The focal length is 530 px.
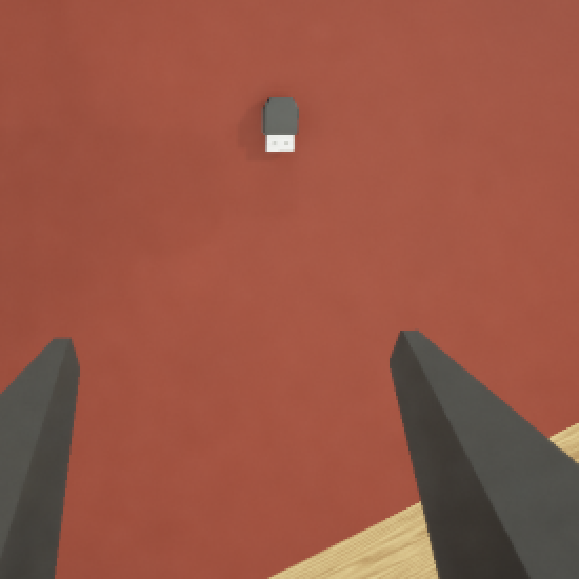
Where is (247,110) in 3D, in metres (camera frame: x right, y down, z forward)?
(-0.023, -0.095, 0.276)

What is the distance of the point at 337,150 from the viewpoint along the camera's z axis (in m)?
0.292

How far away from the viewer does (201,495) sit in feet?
1.160

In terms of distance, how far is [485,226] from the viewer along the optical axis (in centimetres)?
32.2

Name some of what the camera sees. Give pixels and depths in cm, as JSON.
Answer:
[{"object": "plug", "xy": [281, 123], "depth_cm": 27.2}]

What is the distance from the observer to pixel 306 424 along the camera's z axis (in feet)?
1.141

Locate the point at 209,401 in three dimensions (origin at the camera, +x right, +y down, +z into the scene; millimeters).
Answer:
(-51, 68, 331)

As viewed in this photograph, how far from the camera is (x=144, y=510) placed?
35.1cm

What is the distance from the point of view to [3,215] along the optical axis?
27.1 cm

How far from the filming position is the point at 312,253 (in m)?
0.310

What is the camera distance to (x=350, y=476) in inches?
14.43
